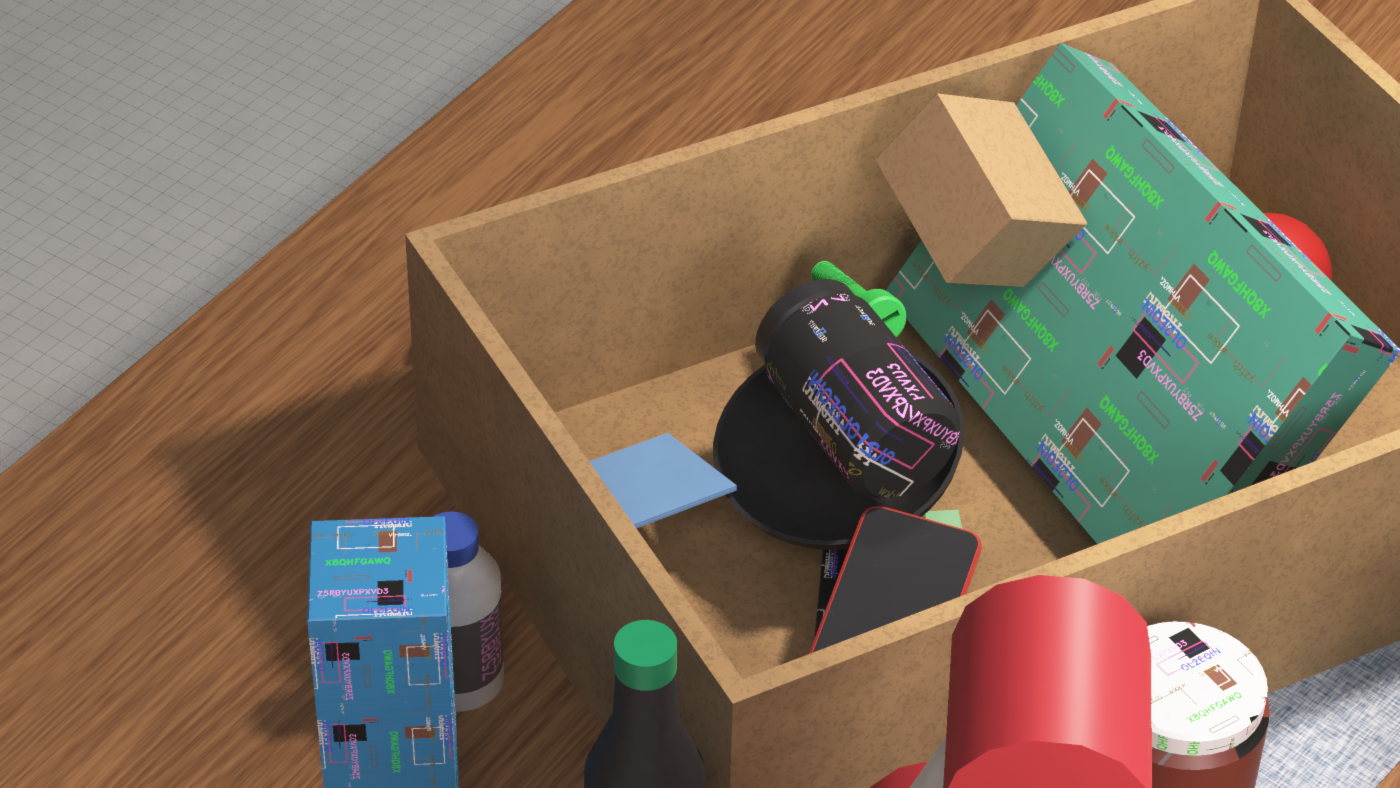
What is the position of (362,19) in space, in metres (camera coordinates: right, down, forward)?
(-0.349, -0.387, 3.274)

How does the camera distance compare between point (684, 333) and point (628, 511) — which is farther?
point (684, 333)

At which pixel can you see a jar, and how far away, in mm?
[857,389], 1762 mm

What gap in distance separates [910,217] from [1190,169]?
0.17 meters

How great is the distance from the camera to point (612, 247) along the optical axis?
1.88m

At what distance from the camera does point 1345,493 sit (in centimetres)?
170.1

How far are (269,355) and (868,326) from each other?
414mm

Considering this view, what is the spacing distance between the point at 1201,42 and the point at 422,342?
1.796 feet

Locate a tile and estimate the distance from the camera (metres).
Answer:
[659, 479], 1.824 metres

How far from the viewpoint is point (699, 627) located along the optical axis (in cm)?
159.3

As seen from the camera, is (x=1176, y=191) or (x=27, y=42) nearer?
(x=1176, y=191)

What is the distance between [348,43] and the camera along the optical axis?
324.3cm

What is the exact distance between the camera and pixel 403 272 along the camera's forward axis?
2049 mm

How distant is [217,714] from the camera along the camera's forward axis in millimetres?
1770

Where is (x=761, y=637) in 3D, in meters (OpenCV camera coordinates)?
(0.035, 0.140, 1.815)

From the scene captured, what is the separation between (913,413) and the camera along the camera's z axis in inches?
68.84

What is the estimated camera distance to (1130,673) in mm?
1346

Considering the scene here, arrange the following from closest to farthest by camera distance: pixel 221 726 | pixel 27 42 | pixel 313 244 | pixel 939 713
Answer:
pixel 939 713 → pixel 221 726 → pixel 313 244 → pixel 27 42

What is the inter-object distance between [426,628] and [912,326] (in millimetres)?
563
